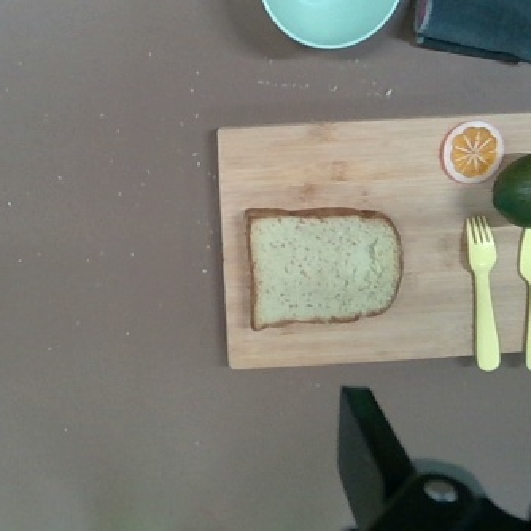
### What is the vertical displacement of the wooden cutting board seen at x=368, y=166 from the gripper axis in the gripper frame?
Seen from the wrist camera, the wooden cutting board sits off the gripper axis vertically, at 2.3 cm up.

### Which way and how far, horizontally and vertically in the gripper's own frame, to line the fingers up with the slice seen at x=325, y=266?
To line the gripper up with the slice seen at x=325, y=266 in its own frame, it should move 12.5 cm right and 6.8 cm down.

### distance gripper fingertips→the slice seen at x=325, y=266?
Straight-line range from the fingertips to the slice seen at x=325, y=266: 41.9 cm.

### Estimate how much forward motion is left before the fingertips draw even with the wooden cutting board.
Along where the gripper points, the separation between its tips and the wooden cutting board is 40.4 cm.

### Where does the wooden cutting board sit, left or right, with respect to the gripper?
To center on the wooden cutting board, the arm must translate right.

